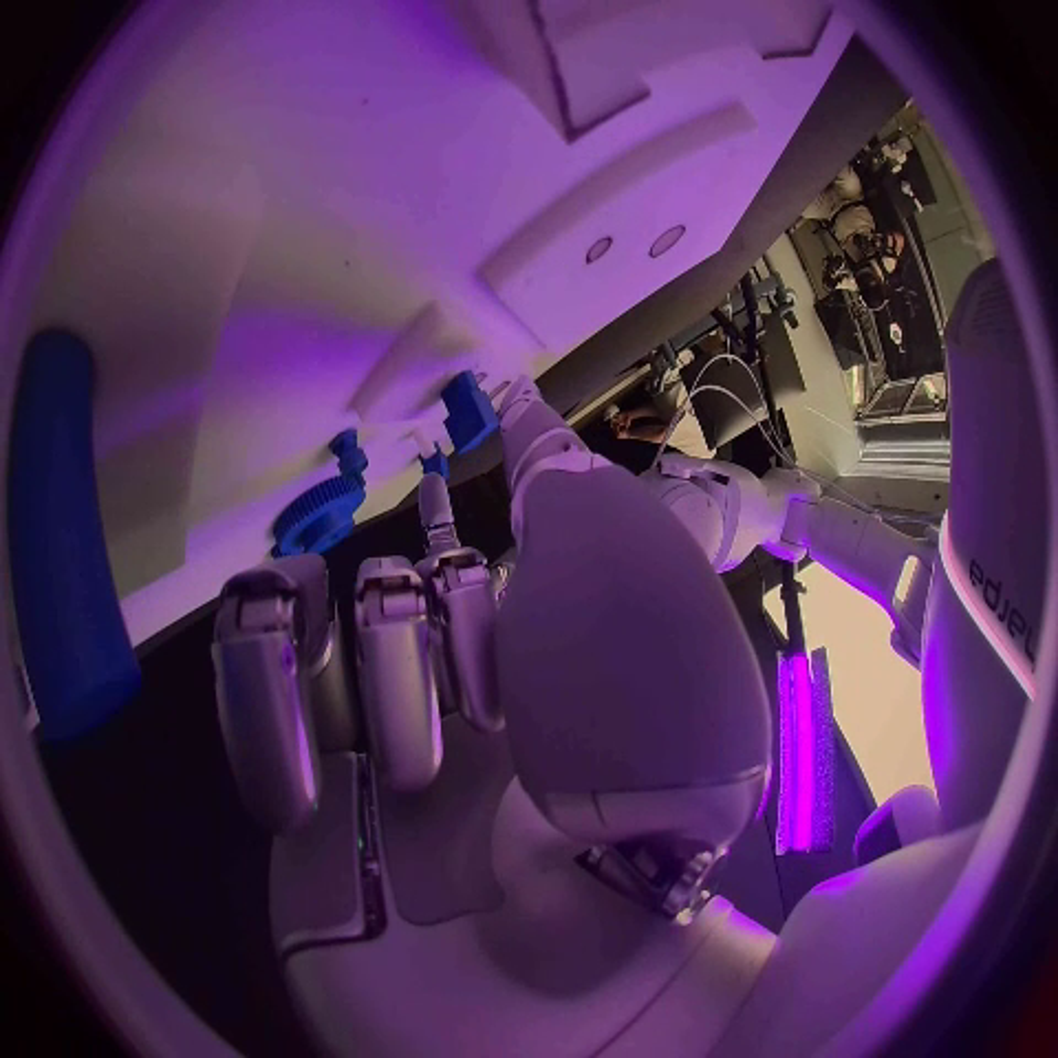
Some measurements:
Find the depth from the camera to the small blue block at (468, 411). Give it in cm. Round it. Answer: 13 centimeters.
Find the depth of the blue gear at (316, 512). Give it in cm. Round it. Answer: 14 centimeters.
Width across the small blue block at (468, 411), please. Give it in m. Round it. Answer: 0.02 meters.
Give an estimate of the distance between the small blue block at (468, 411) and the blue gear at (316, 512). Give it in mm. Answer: 97 millimeters.
